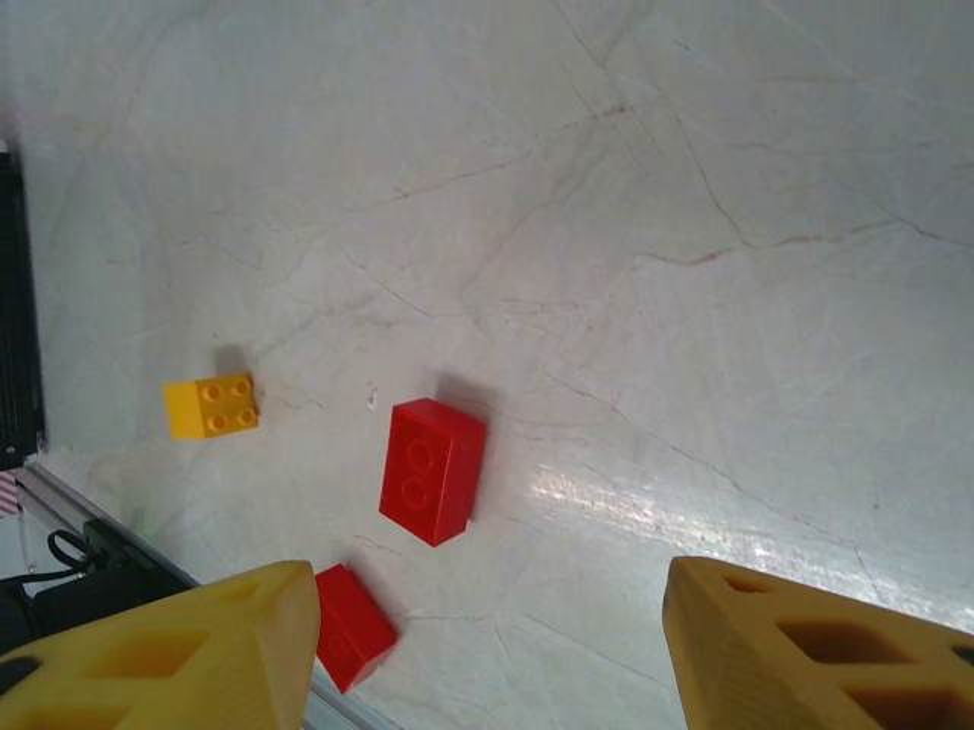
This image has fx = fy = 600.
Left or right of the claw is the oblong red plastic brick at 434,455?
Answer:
Easy: left.
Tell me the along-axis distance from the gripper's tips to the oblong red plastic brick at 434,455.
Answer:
Around 118 millimetres to go.
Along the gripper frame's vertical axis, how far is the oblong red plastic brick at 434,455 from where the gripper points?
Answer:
The gripper should go 56 millimetres down.
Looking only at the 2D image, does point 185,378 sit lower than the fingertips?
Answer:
No.
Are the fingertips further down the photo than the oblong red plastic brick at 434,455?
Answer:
Yes.
